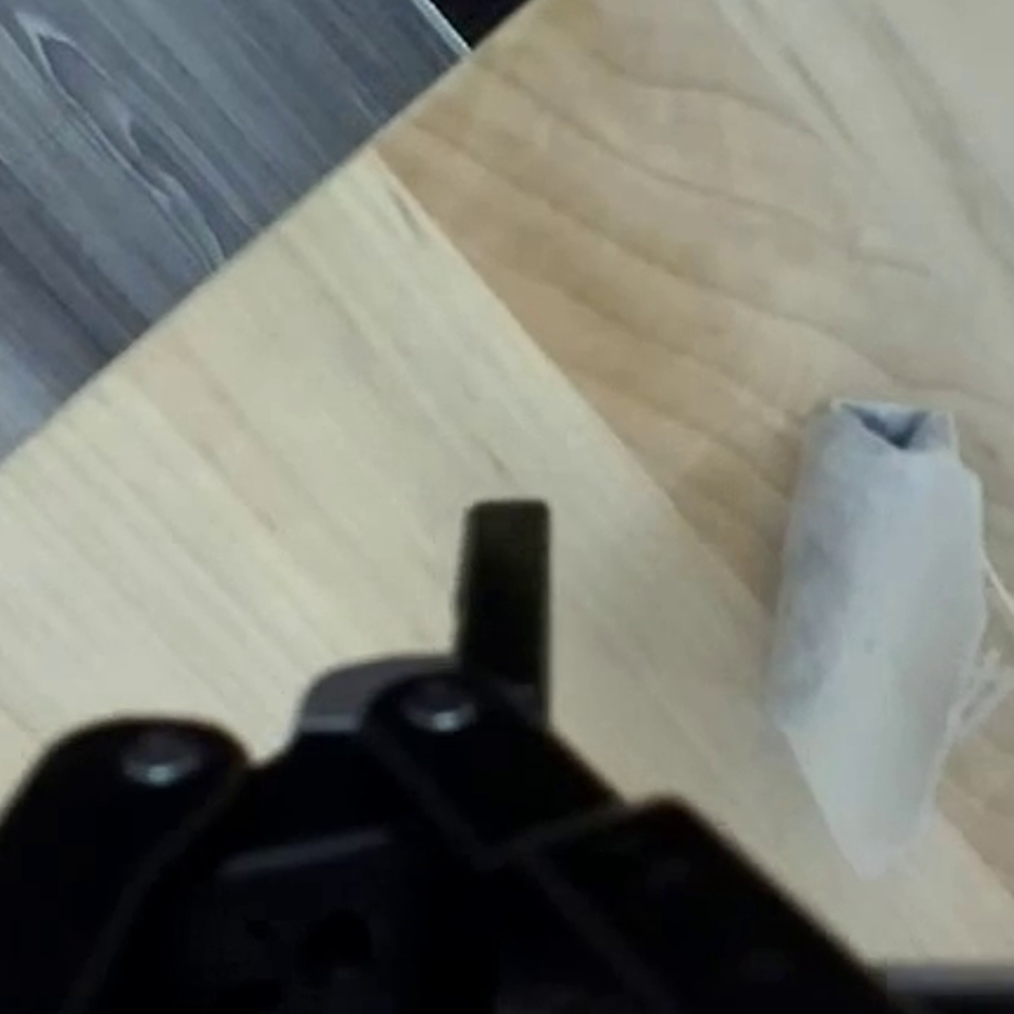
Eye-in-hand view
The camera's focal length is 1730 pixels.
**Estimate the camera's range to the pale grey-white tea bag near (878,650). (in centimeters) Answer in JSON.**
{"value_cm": 19.5}

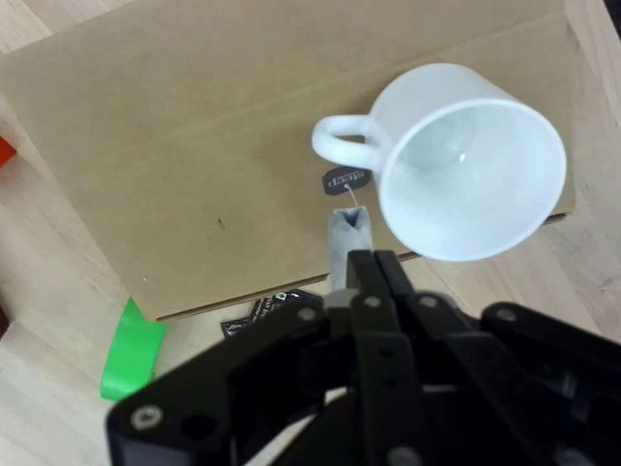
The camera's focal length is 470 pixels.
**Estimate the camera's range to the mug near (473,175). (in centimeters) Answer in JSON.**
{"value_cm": 25.6}

